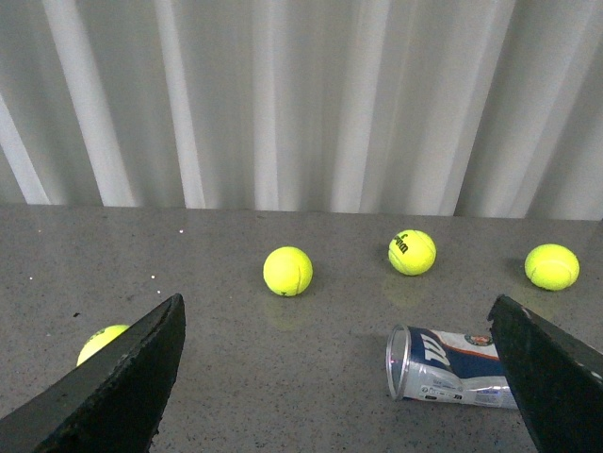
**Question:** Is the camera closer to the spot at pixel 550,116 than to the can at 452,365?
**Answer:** no

